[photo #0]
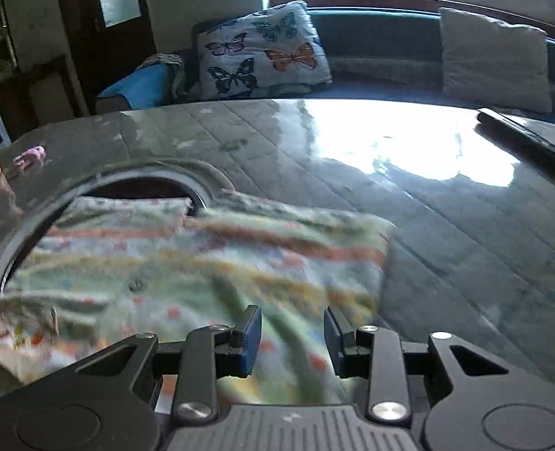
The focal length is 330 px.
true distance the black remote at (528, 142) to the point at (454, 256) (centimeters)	23.4
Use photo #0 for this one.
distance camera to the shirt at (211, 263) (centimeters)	23.7
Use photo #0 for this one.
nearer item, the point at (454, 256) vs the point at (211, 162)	point at (454, 256)
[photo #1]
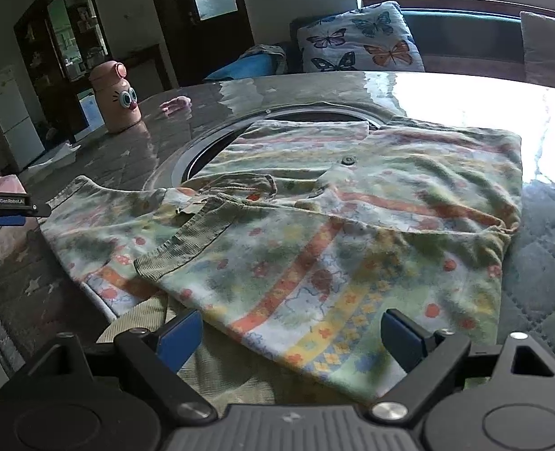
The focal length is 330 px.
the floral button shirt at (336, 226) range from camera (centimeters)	21.8
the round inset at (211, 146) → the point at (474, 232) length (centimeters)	34.3
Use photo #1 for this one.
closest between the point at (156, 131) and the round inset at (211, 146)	round inset at (211, 146)
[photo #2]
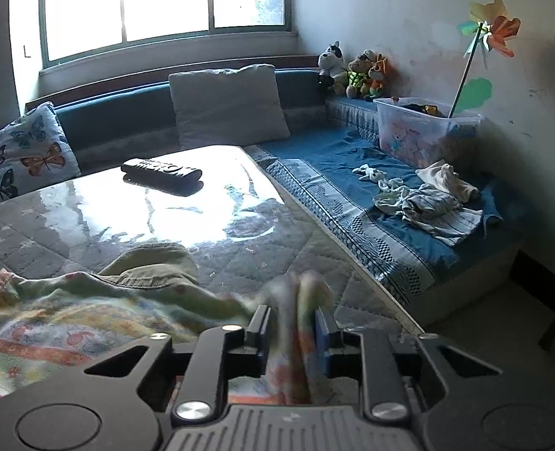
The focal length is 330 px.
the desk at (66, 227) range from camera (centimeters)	36.8
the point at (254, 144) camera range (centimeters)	172.8
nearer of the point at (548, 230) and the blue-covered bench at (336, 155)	point at (548, 230)
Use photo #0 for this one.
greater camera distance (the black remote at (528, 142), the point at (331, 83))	point at (331, 83)
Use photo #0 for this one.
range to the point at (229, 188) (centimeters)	31.6
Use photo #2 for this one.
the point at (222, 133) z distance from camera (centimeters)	170.2
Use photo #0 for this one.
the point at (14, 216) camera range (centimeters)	34.8
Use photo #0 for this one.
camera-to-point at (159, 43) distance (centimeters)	186.5
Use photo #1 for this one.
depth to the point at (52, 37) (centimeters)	314.0
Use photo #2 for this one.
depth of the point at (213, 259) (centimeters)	29.9
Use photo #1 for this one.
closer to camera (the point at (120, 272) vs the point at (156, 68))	point at (120, 272)
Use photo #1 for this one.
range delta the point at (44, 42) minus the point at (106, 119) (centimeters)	255.3
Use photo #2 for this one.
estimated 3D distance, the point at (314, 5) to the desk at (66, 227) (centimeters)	246.7
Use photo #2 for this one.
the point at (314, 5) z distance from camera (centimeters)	210.8
